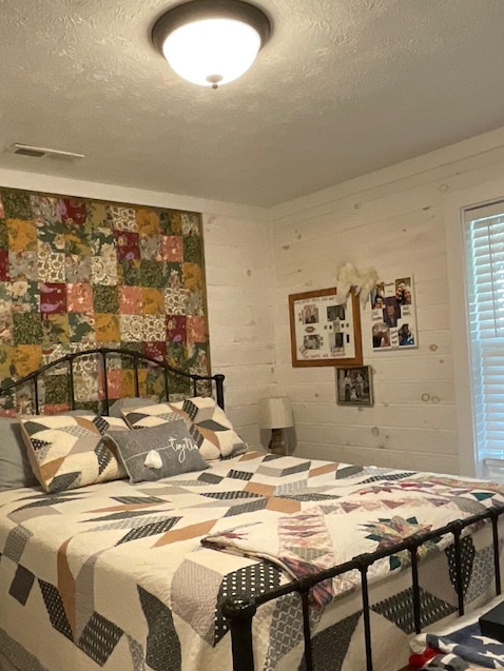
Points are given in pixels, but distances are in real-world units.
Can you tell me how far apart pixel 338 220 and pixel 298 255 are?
0.39 meters

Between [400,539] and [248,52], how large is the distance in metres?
1.54

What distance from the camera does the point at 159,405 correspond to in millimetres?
3239

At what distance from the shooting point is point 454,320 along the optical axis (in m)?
3.22

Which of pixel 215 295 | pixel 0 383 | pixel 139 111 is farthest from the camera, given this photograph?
pixel 215 295

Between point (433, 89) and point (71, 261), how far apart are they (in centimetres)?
199

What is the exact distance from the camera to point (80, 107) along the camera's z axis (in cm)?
246

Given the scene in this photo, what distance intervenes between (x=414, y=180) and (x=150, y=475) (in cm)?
210

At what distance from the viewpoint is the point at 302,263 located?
405cm

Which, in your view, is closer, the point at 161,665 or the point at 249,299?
the point at 161,665

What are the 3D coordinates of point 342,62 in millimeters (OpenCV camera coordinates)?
(320, -973, 2242)

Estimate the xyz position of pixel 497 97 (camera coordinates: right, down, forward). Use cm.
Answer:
(102, -100, 266)

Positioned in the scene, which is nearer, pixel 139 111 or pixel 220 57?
pixel 220 57

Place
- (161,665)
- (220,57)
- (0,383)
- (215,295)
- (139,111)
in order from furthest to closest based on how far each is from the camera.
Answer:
1. (215,295)
2. (0,383)
3. (139,111)
4. (220,57)
5. (161,665)

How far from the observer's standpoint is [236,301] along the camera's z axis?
161 inches

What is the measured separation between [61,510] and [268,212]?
261 cm

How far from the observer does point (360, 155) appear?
10.8ft

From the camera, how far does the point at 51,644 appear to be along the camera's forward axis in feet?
6.23

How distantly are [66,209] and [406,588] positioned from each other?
2.58 metres

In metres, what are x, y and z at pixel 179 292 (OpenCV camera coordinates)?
(-0.45, -0.27, 3.79)

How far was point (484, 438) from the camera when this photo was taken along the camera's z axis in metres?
3.16

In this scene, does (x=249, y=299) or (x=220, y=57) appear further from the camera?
(x=249, y=299)

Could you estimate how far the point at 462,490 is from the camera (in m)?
2.20
